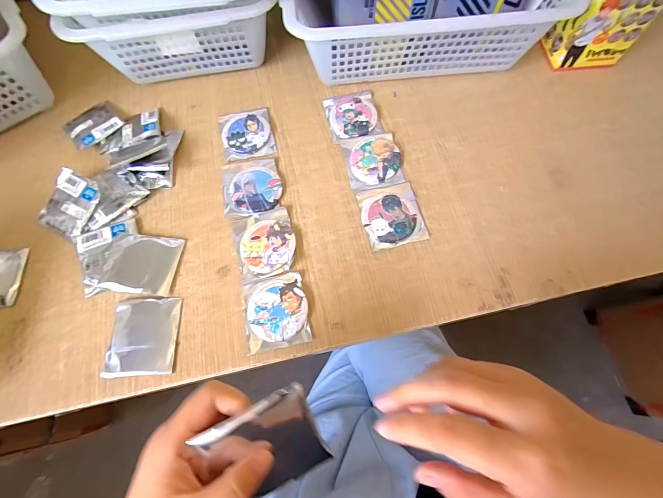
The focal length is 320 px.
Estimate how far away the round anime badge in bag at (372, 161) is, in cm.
40.8
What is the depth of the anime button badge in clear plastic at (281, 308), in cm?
34.3
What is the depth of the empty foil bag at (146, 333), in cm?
33.8
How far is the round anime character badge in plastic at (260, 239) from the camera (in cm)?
37.1
